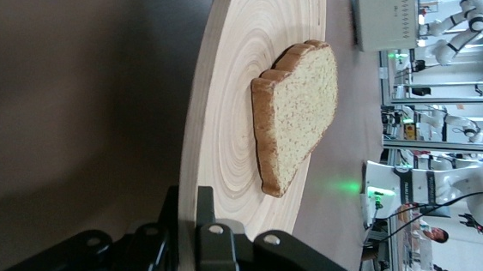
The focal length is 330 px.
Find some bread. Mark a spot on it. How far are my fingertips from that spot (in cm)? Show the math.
Where the fingertips would meet: pixel (190, 218), depth ≈ 16.4 cm
Bread: pixel (298, 110), depth ≈ 27.7 cm
Ahead = object depth − fingertip depth = 27.7 − 16.4 = 11.3 cm
Right of the fingertips ≈ 8.3 cm
Down from the fingertips ≈ -4.8 cm
Total distance = √(ahead² + right² + down²) = √(11.3² + 8.3² + (-4.8)²) = 14.8 cm
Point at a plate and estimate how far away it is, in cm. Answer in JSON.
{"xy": [230, 98], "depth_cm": 21.3}
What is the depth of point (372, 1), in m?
1.00
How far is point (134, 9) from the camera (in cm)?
23.7
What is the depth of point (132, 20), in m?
0.24
